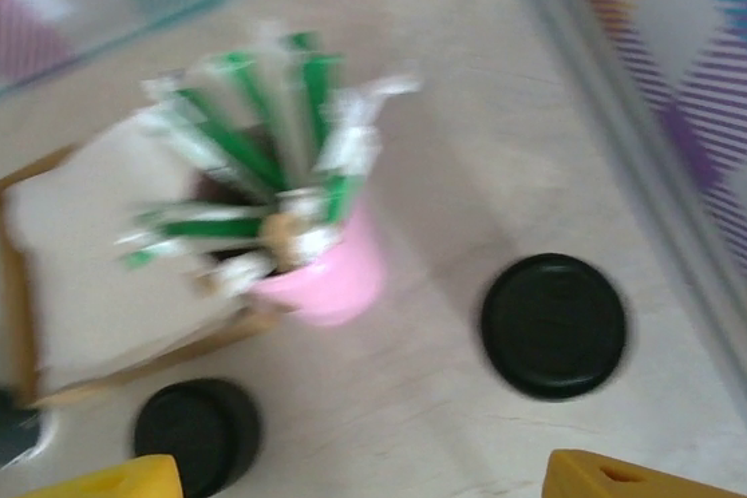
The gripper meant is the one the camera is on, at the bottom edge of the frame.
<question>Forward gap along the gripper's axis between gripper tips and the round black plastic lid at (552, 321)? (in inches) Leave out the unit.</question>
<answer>7.6</answer>
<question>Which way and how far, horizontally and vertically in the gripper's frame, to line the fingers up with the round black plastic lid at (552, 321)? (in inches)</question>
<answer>right: 4.4, down: 3.1</answer>
